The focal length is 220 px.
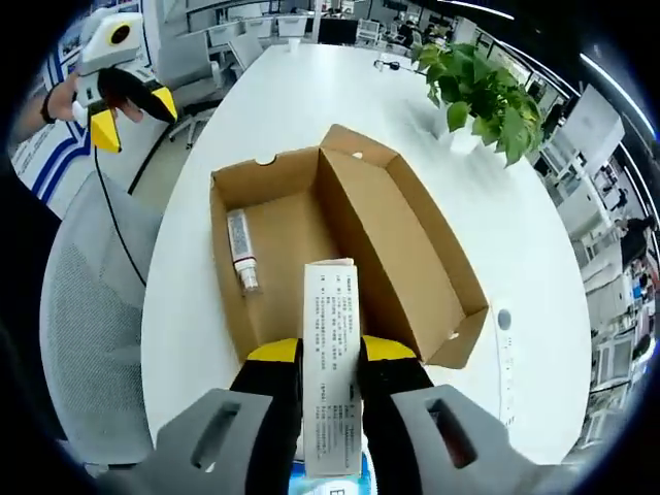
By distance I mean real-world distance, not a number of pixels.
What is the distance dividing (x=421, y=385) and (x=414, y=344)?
13.2 centimetres

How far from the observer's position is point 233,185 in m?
0.27

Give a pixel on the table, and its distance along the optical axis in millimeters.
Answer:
[308,103], 505 millimeters

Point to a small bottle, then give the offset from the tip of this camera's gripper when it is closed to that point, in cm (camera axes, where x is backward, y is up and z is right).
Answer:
[242,248], offset (-13.4, 5.0, -12.3)

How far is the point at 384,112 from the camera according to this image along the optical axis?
52.1 cm

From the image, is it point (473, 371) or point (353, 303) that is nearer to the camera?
point (353, 303)

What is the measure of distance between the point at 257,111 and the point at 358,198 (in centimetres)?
42.7

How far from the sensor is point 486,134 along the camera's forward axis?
33.9cm

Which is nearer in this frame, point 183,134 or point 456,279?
point 456,279

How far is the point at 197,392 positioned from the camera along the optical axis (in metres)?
0.19

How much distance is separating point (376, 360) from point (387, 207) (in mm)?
228

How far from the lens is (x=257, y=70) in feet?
2.13

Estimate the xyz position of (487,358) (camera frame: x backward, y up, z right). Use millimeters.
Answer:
(-248, -186, 253)

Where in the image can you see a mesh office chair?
(93, 330)

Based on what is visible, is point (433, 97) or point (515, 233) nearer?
point (515, 233)

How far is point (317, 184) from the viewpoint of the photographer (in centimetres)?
32.9

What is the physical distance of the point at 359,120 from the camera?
19.04 inches

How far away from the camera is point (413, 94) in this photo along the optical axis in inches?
25.22

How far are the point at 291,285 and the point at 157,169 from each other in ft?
6.16

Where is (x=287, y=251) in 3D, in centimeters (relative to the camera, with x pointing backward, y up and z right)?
(-29.6, -1.1, -6.0)
